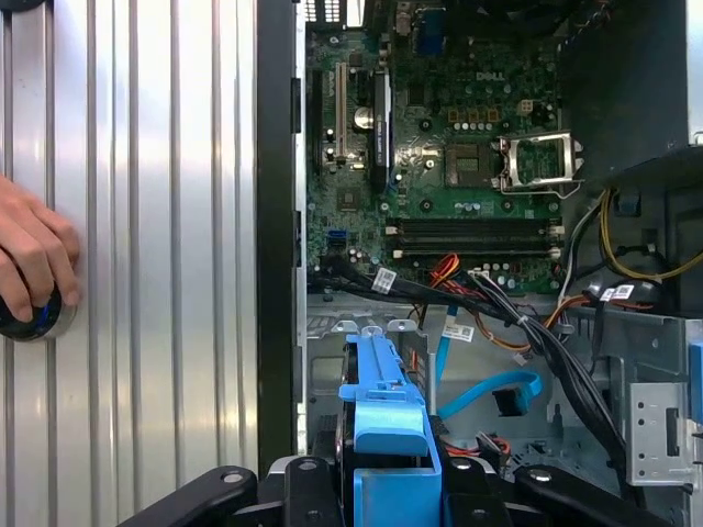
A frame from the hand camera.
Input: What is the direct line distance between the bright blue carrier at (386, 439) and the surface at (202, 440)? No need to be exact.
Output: 36 cm.
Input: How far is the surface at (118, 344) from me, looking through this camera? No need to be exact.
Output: 41 cm.
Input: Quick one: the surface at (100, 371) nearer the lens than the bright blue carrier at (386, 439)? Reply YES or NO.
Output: NO.
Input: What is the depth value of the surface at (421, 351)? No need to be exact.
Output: 26 cm.
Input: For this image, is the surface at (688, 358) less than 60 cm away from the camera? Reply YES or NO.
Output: YES.
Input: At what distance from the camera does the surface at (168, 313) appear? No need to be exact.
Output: 41 cm.
